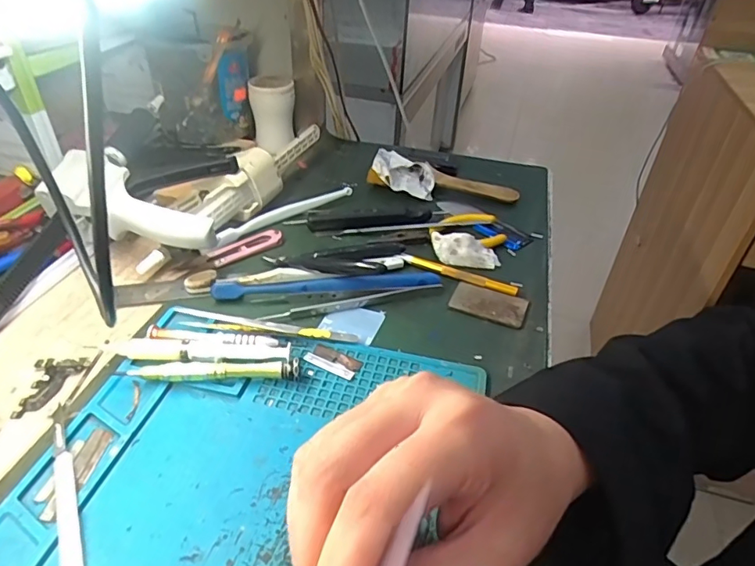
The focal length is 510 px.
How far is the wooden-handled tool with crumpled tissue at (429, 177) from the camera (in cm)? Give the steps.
Edge pixels: (374, 156), (515, 202)
Real size across the view: about 16.5 cm
Size in the image = sqrt((515 - 374)^2 + (202 - 156)^2) = 148 px
Depth = focal length * real size / size in the image = 510 * 16.5 / 148 = 56.9 cm
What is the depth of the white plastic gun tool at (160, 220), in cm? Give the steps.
Edge pixels: (54, 169), (316, 142)
Real size across the view: about 27.4 cm
Size in the image = sqrt((316 - 54)^2 + (169 - 142)^2) = 263 px
Depth = focal length * real size / size in the image = 510 * 27.4 / 263 = 53.1 cm
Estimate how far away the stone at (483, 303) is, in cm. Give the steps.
Edge pixels: (452, 293), (525, 316)
Real size across the view: about 6.4 cm
Size in the image = sqrt((525 - 452)^2 + (316 - 293)^2) = 77 px
Depth = focal length * real size / size in the image = 510 * 6.4 / 77 = 42.4 cm
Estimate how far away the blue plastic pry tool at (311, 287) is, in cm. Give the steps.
Edge pixels: (210, 291), (441, 281)
Real size across the view: about 19.2 cm
Size in the image = sqrt((441 - 210)^2 + (291 - 281)^2) = 231 px
Depth = focal length * real size / size in the image = 510 * 19.2 / 231 = 42.4 cm
